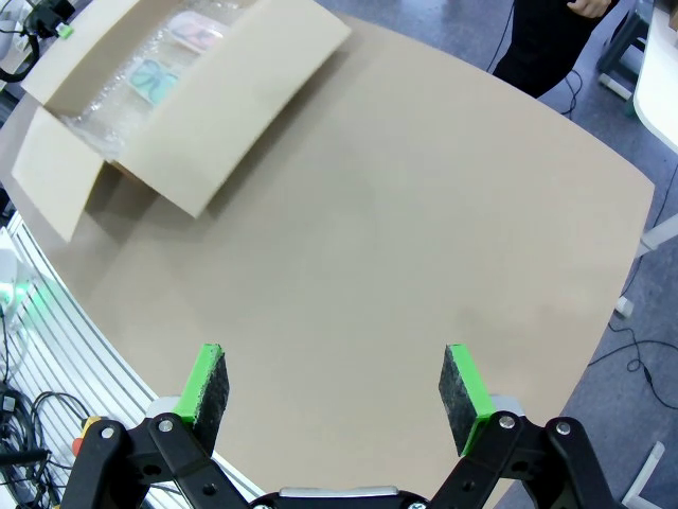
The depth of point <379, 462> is three hundred sixty-seven millimetres.
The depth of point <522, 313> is three hundred eighty-three millimetres.
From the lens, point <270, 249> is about four hundred forty-one millimetres away.
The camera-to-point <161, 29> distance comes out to five hundred one millimetres.
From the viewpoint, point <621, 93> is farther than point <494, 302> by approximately nine hundred thirty-eight millimetres.
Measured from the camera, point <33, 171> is four hundred one millimetres away.
